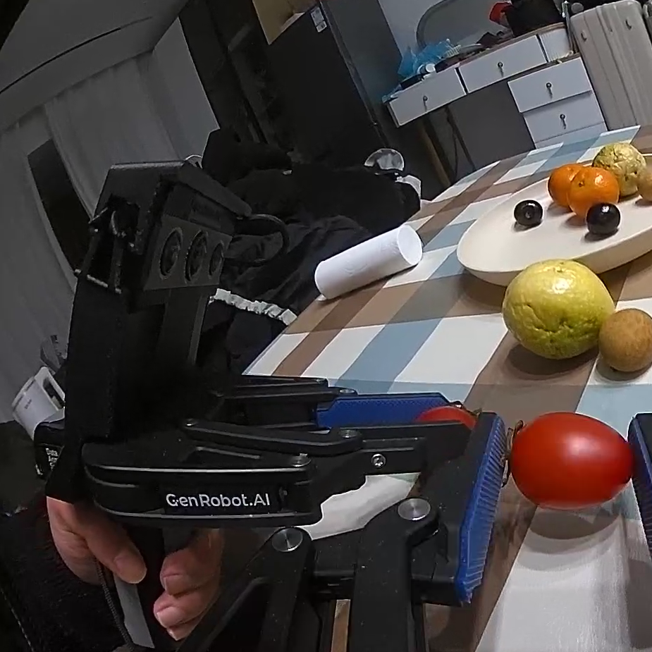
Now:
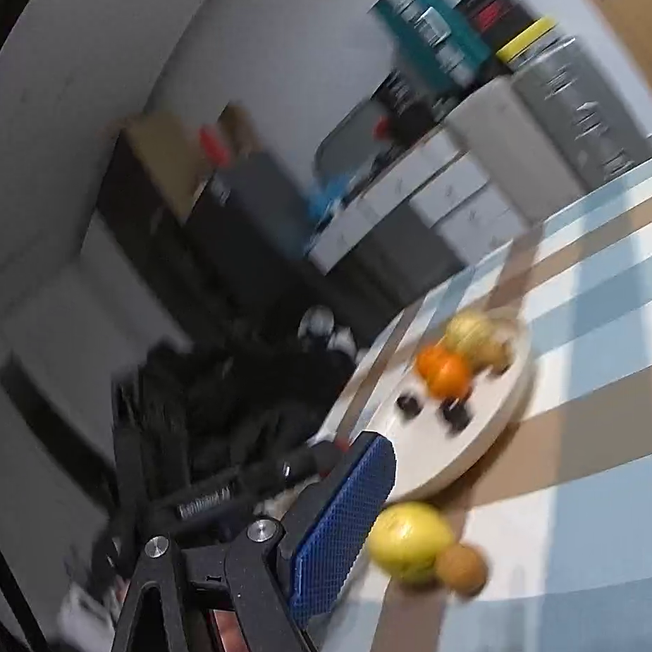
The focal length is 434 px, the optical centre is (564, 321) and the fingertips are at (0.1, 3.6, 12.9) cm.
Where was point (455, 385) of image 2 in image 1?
[609, 194]
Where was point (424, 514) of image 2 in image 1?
[590, 275]
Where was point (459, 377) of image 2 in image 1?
[614, 189]
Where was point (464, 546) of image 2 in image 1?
[644, 310]
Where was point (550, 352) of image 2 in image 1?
out of view
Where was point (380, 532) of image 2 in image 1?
[539, 277]
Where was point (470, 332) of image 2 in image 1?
[629, 158]
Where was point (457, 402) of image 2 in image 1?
[609, 208]
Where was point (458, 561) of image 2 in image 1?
[634, 324]
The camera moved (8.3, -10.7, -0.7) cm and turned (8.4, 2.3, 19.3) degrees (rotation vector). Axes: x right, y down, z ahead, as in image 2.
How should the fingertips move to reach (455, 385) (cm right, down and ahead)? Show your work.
In image 1: (609, 194)
Lens distortion: small
Without the rotation = (609, 194) rotated by (-8.4, -2.3, -19.3) degrees = (558, 255)
Parallax in y = 255 - 385 = -130 px
Pixels from centre = 255 - 321 = -66 px
Depth = (focal length * move down - pixels from centre * move ahead) / parallax = (434 * (-10.7) - (-66) * (-0.7)) / (-130) = (-4643.8 - 46.2) / (-130) = -4690 / (-130) = 36.1 cm
Right of the camera ~ -9.3 cm
Down from the camera ~ 5.5 cm
From the fingertips = (right, down, depth) - fingertips = (-9.3, 5.5, 36.1) - (0.1, 3.6, 12.9) = (-9.4, 1.9, 23.2) cm
Between the fingers? no
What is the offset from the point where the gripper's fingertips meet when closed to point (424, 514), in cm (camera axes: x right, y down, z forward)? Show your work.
In image 1: (590, 275)
Lens distortion: too large to triangulate
Depth ~ 22.1 cm
Right of the camera ~ -8.0 cm
Down from the camera ~ 11.0 cm
From the fingertips = (right, down, depth) - fingertips = (-8.0, 11.0, 22.1) - (0.1, 3.6, 12.9) = (-8.1, 7.4, 9.2) cm
Between the fingers? no
